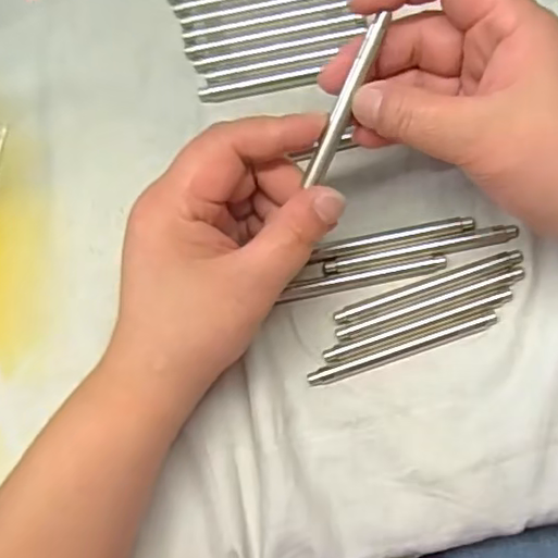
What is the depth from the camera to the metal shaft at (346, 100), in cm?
26.2
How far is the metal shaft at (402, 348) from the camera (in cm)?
31.5
